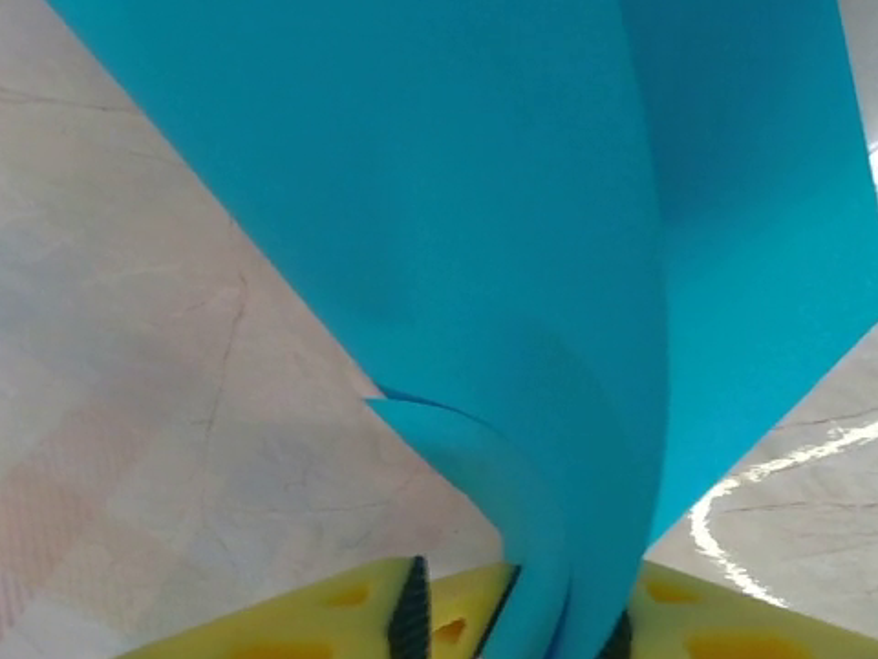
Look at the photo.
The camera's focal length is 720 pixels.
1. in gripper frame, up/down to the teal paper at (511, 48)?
Up by 6.4 cm
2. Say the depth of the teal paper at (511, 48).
8.6 cm
